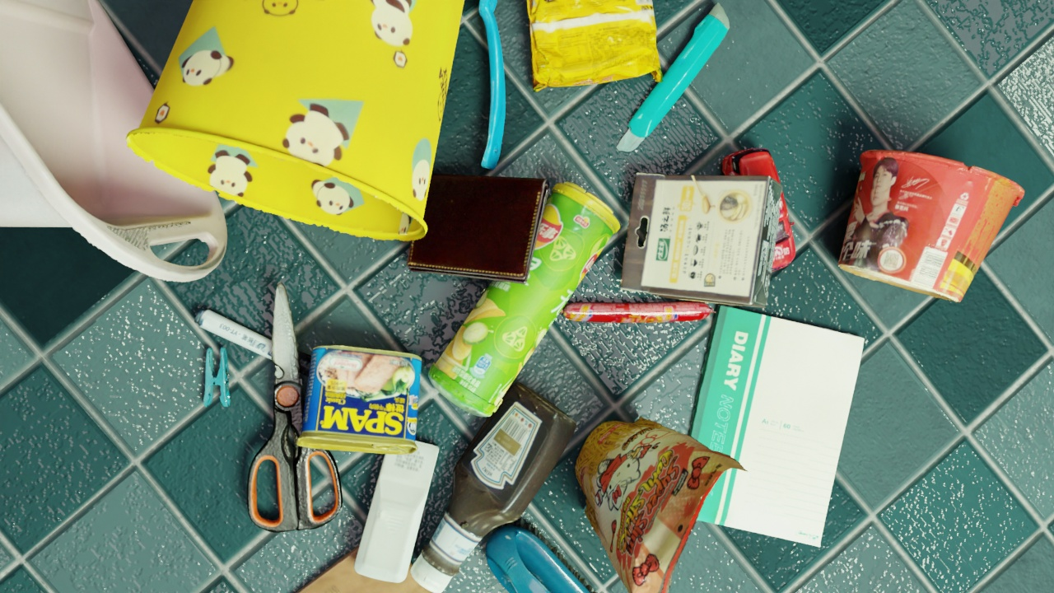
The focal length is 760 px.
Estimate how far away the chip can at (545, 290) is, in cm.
68.5
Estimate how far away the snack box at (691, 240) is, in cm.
69.1
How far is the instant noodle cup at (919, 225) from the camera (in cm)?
69.0
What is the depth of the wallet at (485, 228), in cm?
67.6
